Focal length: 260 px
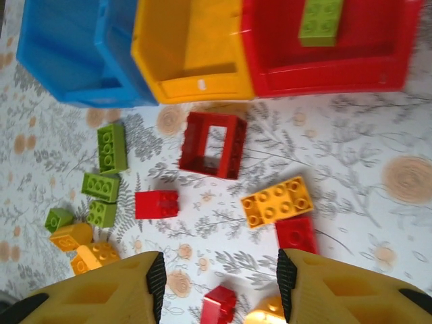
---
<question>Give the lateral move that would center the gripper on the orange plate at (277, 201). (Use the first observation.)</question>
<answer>Right 6cm</answer>
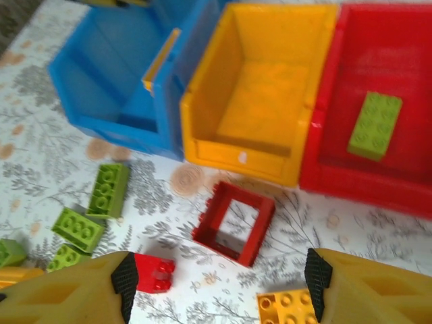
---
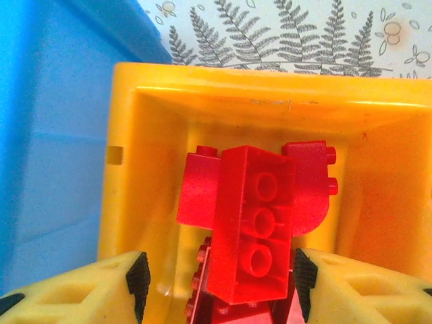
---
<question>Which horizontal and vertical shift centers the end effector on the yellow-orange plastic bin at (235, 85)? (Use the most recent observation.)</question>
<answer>Right 1cm, up 6cm</answer>
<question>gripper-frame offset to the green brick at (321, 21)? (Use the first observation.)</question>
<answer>Right 9cm, up 9cm, forward 20cm</answer>
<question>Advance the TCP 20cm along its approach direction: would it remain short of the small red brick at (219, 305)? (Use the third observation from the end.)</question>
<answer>No</answer>
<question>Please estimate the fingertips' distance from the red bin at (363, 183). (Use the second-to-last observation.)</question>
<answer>17cm</answer>
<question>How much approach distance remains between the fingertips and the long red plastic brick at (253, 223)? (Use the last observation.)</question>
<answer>2cm</answer>
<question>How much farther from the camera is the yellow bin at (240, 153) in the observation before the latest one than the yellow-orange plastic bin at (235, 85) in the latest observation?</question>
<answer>17cm</answer>
